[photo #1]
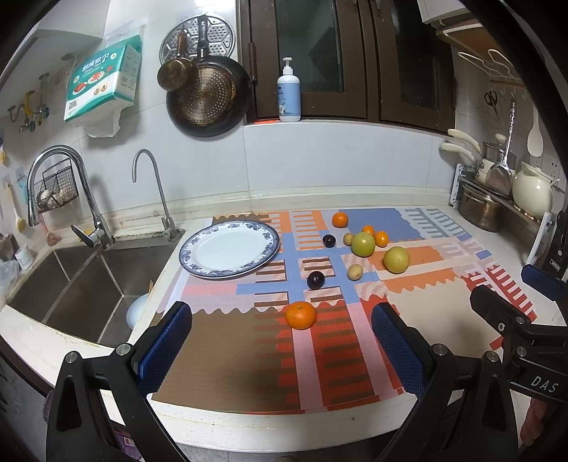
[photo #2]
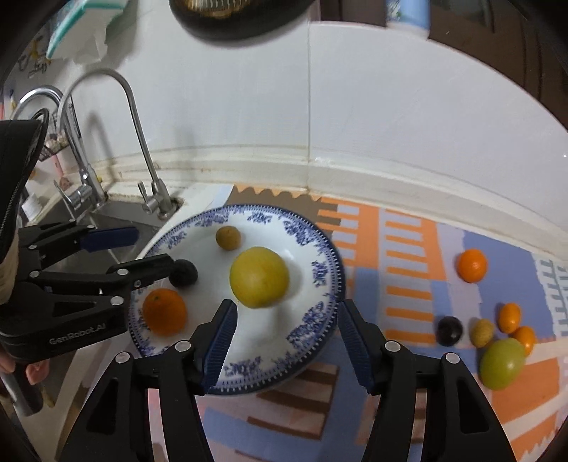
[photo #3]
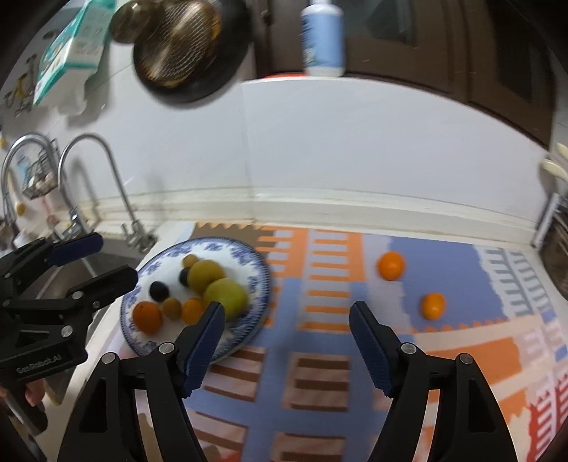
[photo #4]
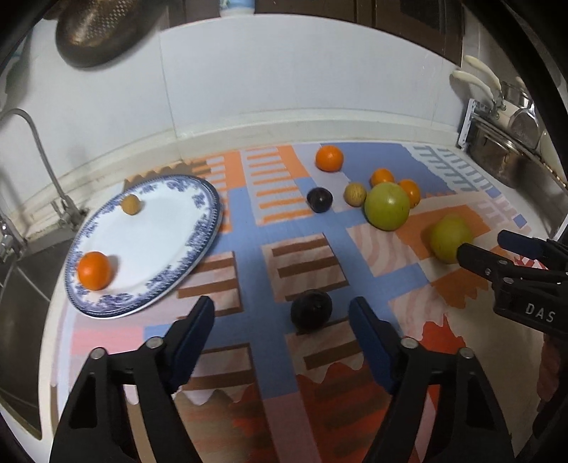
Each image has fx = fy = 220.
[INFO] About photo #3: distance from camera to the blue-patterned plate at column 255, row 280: 27.3 cm.
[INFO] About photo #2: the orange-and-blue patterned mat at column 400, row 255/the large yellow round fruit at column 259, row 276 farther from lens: The orange-and-blue patterned mat.
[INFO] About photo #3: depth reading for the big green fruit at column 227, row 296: 21.2 cm.
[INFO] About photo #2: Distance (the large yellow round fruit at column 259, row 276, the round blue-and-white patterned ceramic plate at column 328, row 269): 6.8 cm.
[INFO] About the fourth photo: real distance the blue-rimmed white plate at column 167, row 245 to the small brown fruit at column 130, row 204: 9.6 cm.
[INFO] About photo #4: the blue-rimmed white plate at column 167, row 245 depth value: 19.9 cm.
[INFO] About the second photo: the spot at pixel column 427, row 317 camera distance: 16.7 cm.
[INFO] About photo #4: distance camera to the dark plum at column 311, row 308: 13.4 cm.
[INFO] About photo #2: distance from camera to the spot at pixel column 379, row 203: 29.2 cm.
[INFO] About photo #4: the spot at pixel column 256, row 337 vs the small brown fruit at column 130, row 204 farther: The small brown fruit at column 130, row 204.
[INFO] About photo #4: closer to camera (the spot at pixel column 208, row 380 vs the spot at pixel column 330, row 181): The spot at pixel column 208, row 380.
